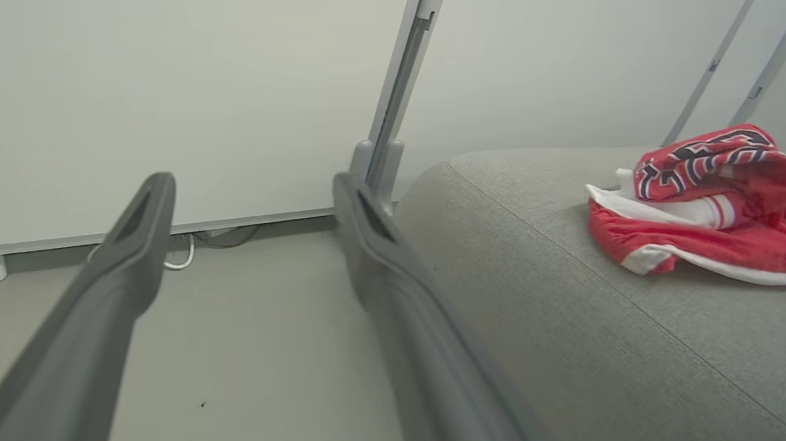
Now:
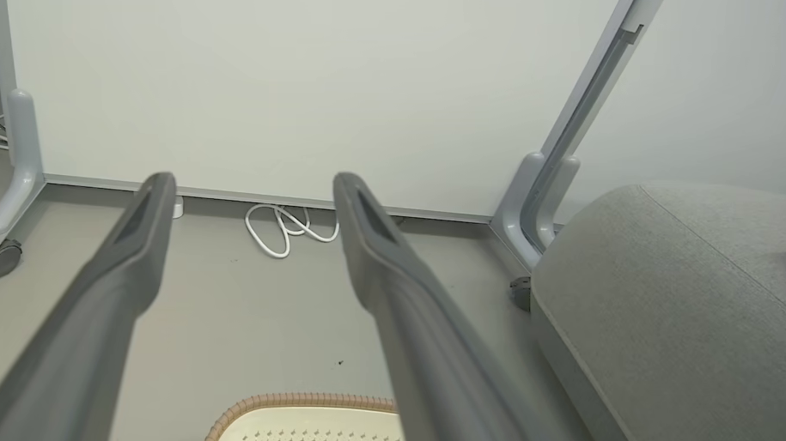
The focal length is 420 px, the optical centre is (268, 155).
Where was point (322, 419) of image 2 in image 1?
out of view
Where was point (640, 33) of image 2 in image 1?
[433, 20]
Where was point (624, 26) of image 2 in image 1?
[419, 14]
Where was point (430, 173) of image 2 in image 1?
[273, 177]
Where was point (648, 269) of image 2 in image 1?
[464, 243]
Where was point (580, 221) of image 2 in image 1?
[406, 204]
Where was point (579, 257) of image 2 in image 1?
[409, 239]
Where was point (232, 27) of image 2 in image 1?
[13, 53]
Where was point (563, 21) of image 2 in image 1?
[365, 14]
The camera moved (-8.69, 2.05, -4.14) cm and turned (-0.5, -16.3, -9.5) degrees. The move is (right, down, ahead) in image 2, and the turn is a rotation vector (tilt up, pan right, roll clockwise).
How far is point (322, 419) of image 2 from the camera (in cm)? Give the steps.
Match in image 1: out of view, so can't triangulate
Depth by eye ≈ 41.4 cm
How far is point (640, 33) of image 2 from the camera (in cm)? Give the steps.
Match in image 1: (433, 20)
Lens distortion: too large to triangulate
Depth by eye ≈ 67.7 cm
